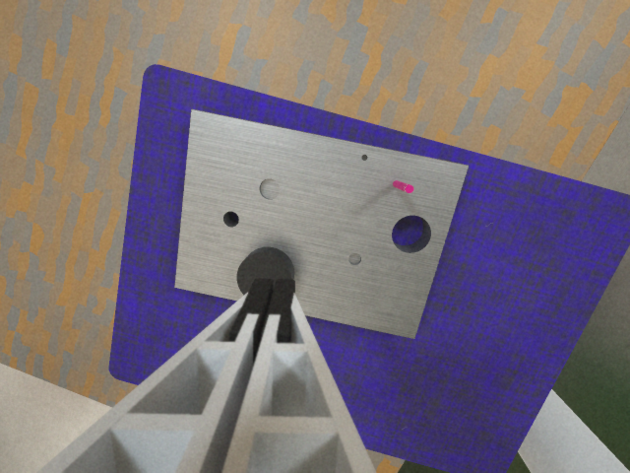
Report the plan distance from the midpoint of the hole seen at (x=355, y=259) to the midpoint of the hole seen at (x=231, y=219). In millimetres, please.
108
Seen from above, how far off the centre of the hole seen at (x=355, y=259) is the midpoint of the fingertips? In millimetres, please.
48
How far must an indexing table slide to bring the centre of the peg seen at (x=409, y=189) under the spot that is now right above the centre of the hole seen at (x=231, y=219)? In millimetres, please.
137
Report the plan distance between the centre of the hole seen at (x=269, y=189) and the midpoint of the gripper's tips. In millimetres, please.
42
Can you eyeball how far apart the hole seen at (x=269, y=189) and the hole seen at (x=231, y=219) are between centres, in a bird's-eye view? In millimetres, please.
41
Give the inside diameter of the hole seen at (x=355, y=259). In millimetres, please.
10
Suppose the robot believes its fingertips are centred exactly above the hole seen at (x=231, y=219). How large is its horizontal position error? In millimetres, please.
65
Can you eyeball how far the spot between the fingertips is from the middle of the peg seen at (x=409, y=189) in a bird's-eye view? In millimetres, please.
75
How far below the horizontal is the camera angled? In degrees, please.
76
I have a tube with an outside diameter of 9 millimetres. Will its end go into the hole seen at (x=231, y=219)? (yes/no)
Yes
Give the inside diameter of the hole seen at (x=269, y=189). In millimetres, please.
17
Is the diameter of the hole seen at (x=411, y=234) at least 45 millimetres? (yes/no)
No
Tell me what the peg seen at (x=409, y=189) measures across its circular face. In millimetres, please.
5
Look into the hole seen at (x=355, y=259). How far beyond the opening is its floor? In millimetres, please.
4
